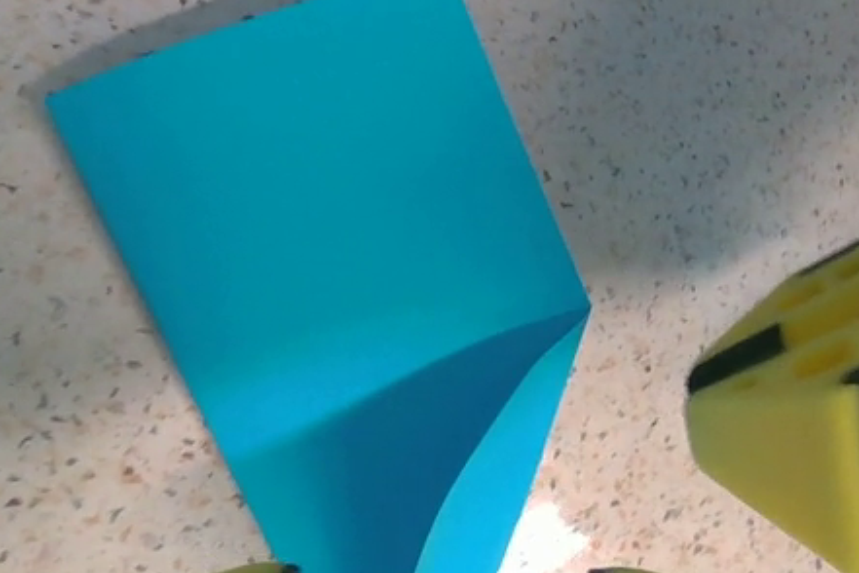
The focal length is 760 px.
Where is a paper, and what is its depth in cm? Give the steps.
Location: (310, 182)
Edge pixels: (220, 450), (585, 297)
Size in pixels = sqrt((585 - 220)^2 + (450 - 297)^2) = 396 px
Real size ≈ 9.8 cm
Distance = focal length * real size / size in pixels = 760 * 9.8 / 396 = 18.8 cm
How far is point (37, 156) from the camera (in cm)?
16.3
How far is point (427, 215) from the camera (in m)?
0.184
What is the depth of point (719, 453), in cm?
14.3
